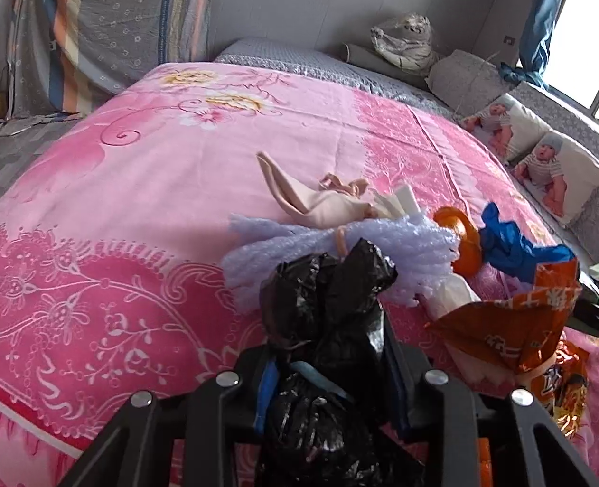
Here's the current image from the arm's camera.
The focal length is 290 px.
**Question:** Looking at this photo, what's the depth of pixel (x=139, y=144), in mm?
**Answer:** 255 mm

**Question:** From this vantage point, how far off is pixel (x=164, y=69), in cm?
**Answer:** 46.6 cm

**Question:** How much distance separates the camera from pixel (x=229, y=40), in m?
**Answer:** 1.829 m

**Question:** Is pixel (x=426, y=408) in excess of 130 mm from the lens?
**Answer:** no

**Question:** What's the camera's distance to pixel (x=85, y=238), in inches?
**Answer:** 6.3 in

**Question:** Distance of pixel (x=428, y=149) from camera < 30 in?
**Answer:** yes

